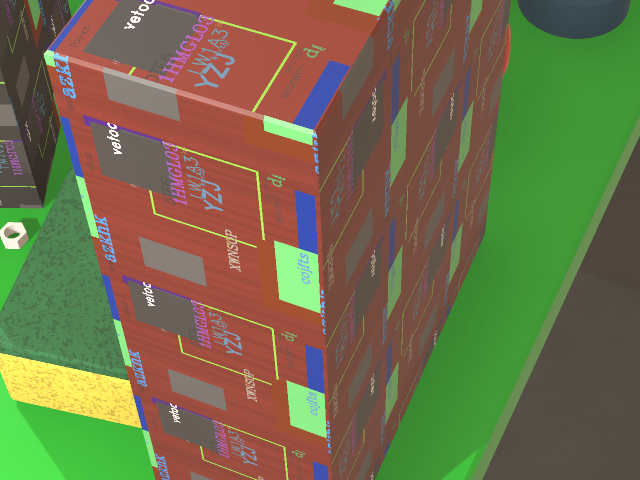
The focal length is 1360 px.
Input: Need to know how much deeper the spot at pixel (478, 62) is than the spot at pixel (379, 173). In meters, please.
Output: Something like 0.076 metres.
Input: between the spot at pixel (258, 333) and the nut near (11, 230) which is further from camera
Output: The nut near (11, 230) is deeper.
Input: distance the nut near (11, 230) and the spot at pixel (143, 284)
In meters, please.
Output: approx 0.197 metres
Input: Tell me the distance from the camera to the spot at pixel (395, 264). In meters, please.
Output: It's 0.395 metres away.
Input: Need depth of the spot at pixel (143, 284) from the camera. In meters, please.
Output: Its depth is about 0.360 metres.
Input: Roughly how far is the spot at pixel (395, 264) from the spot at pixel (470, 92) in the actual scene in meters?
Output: approx 0.064 metres
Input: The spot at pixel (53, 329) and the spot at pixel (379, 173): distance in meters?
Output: It comes to 0.170 metres.
